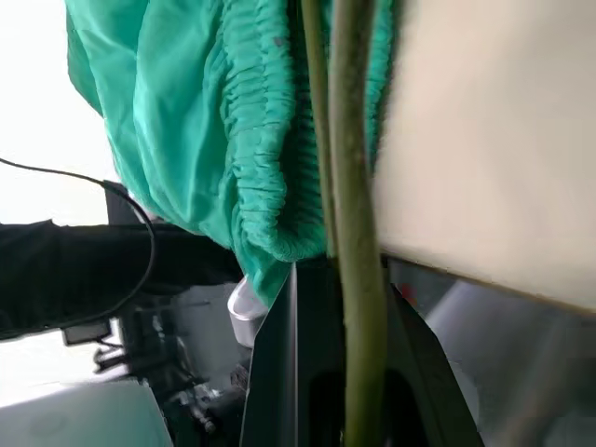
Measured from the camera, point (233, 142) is 4in away.
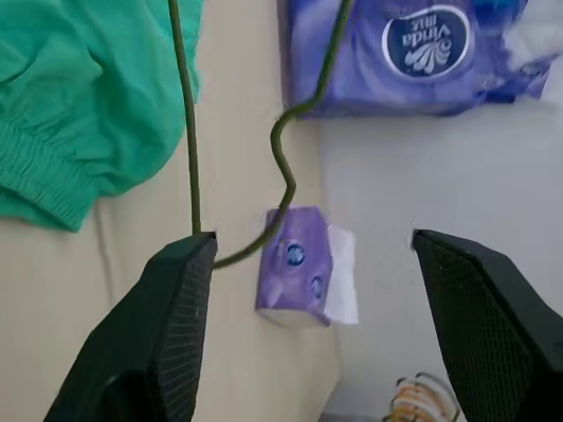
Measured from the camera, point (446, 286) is 3in away.
